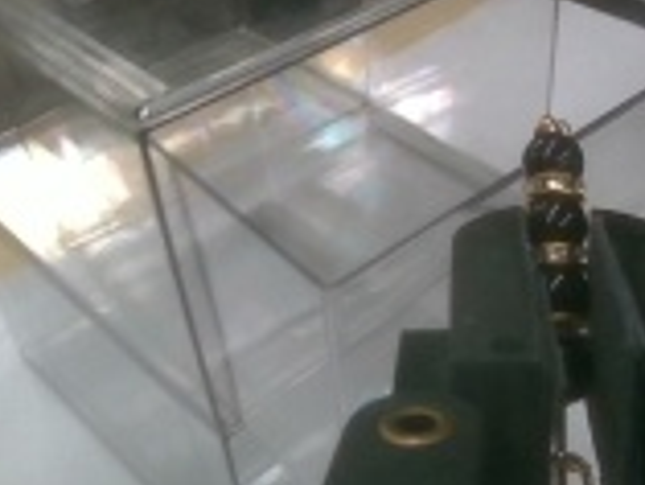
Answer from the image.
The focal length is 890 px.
Operator: camera to the point at pixel column 281, row 125 distance pls
A rough figure will do.
Robot: 25 centimeters
Operator: Depth-wise, the spot at column 622, row 80 or the spot at column 121, row 211: which comes first?
Robot: the spot at column 121, row 211
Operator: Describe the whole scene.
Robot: A clear, straight-sided container sits on a pale surface, with bright reflections on its walls. At the right, dark gripper jaws hold a hanging strand of dark beads with gold-coloured spacers. The image is somewhat blurry.
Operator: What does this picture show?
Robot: A dark gripper holds a string of black and gold beads near a clear, see-through box-shaped container.
Operator: Now determine: the spot at column 301, row 293 or the spot at column 273, row 429, which is farther from the camera?
Robot: the spot at column 273, row 429
Operator: For the spot at column 236, row 318 and the spot at column 43, row 474, whose distance to the camera is larger?
Robot: the spot at column 43, row 474
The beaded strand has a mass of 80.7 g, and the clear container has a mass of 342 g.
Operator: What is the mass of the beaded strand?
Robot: The beaded strand has a mass of 80.7 g.
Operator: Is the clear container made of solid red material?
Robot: No, it's colourless and see-through.
